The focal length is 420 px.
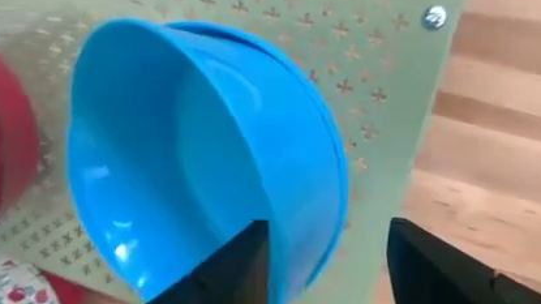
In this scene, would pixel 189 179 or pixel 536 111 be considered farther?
pixel 536 111

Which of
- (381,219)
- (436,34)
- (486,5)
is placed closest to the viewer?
(436,34)

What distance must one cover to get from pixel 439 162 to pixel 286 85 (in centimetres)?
21.4

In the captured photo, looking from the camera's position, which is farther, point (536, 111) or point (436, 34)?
point (536, 111)

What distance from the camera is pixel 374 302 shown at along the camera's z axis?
353mm

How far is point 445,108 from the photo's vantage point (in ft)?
0.999

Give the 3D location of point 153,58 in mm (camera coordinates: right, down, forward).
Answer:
(-46, -37, 170)

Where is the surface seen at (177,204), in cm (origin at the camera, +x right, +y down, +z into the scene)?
(-4.4, 2.5, 20.2)

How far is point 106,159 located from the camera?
0.187m

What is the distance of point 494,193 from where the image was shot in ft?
0.999

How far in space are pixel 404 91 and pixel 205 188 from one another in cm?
10.1

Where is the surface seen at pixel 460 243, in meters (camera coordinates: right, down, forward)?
(0.149, 0.071, 0.319)

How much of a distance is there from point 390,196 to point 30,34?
0.210 metres

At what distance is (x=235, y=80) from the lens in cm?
12.1

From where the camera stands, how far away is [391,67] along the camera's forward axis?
0.183 metres

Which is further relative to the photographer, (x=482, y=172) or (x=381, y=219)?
(x=482, y=172)

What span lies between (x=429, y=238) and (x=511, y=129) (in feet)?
0.811

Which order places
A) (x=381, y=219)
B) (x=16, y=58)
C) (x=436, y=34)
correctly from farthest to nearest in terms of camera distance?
(x=16, y=58), (x=381, y=219), (x=436, y=34)

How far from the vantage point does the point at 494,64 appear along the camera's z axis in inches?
11.35

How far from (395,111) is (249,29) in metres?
0.077

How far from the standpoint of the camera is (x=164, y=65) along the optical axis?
0.175 meters

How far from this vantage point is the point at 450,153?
0.309 metres

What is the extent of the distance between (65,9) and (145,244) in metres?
0.132
